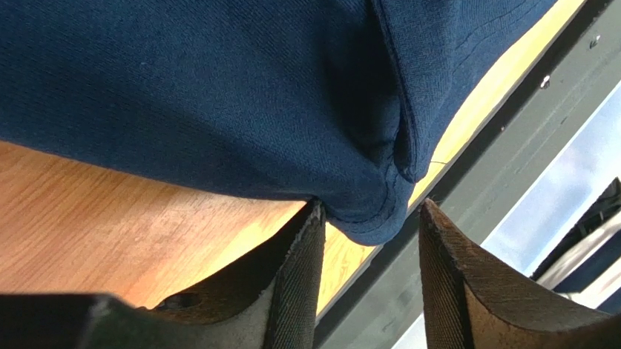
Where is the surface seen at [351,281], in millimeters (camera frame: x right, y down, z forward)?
(21, 52, 238)

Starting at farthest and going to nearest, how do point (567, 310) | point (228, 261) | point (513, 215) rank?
point (513, 215) > point (228, 261) > point (567, 310)

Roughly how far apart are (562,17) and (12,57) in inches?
7.88

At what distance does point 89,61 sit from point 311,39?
0.043 m

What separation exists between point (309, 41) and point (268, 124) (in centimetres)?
2.0

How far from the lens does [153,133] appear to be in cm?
9.5

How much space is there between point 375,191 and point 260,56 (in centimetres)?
6.0

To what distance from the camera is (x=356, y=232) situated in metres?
0.162

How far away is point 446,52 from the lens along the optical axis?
109 mm

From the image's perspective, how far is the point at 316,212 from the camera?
132 millimetres

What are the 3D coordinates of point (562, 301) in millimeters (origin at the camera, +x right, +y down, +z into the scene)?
(39, 20, 71)

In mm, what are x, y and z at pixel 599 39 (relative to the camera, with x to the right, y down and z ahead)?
(154, -72, 236)

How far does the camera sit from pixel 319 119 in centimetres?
11.6

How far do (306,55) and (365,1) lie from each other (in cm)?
1.7

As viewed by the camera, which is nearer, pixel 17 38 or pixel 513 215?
pixel 17 38

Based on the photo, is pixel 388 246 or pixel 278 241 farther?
pixel 388 246

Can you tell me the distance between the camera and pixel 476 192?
0.263m

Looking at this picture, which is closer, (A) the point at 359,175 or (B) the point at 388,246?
(A) the point at 359,175

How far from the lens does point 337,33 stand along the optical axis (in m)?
0.102

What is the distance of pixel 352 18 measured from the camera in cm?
9.9

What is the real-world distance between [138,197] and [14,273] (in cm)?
2.7

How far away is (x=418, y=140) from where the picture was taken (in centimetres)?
12.5

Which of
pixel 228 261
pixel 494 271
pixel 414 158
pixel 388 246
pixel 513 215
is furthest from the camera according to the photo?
pixel 513 215
